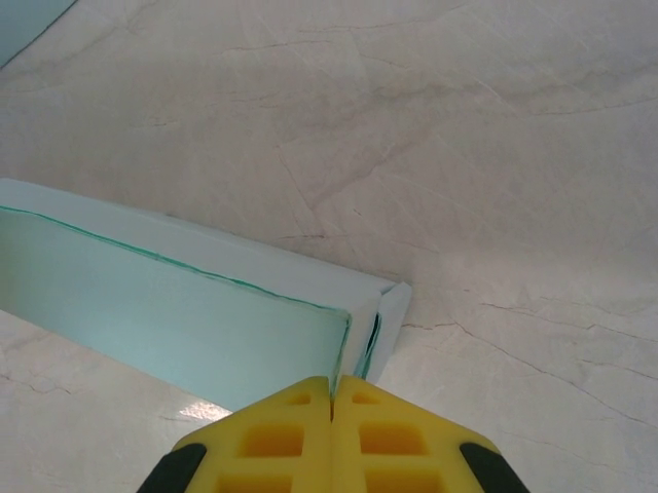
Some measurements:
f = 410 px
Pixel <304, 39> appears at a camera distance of 230 mm.
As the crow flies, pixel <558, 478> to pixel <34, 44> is 409 mm.
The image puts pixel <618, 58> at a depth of 190 mm.
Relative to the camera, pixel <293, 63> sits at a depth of 230 mm.
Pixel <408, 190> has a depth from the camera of 211 mm.
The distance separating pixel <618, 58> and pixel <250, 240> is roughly 203 mm.
